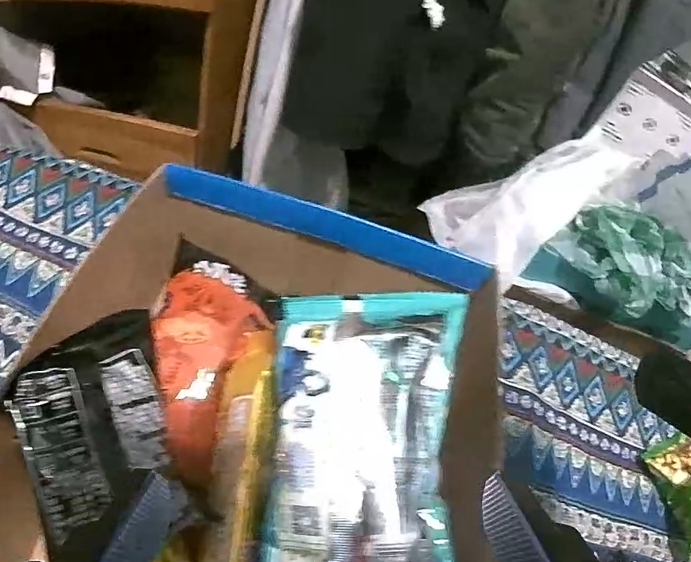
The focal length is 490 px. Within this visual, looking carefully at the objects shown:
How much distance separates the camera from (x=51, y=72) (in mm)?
701

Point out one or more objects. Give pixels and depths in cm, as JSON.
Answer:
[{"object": "black packet", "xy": [80, 419], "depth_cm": 17.3}, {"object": "orange packet", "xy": [199, 364], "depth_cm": 25.5}, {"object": "open cardboard box", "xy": [327, 221], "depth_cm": 30.1}]

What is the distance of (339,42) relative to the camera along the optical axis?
1.646 feet

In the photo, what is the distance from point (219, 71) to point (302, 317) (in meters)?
0.570

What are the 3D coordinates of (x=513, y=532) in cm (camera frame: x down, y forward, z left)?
(5.3, 9.0, -3.7)

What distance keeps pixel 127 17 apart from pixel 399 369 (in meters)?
0.866

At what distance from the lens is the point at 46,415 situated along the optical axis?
163mm

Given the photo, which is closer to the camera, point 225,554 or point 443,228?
point 225,554

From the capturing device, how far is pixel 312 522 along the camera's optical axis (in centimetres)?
19.3

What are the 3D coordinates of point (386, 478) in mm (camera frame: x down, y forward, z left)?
(82, 192, -18)

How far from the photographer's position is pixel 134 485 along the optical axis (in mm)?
90

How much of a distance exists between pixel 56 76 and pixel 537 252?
2.823 ft

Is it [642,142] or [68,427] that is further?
[642,142]

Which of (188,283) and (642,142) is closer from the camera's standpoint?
(188,283)

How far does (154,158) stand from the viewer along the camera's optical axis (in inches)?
30.22

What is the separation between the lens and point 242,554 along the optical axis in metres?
0.194

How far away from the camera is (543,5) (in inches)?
16.45

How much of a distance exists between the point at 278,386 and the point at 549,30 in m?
0.442
